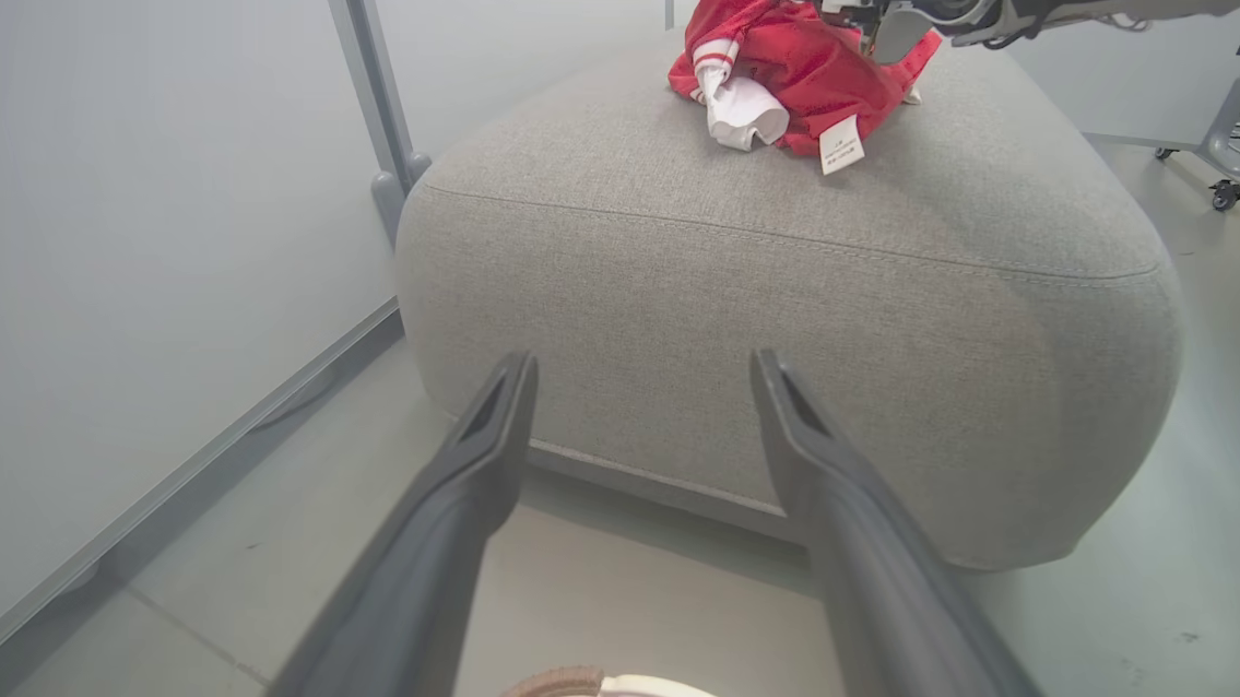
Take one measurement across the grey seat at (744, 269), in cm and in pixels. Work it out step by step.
Actual size ≈ 51.6 cm
Endpoints: (404, 212), (1179, 342)
Size in pixels = √((1179 − 404)² + (342 − 212)²) = 786 px
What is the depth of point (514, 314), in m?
0.39
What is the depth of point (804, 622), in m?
0.46
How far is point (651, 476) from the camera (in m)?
0.43
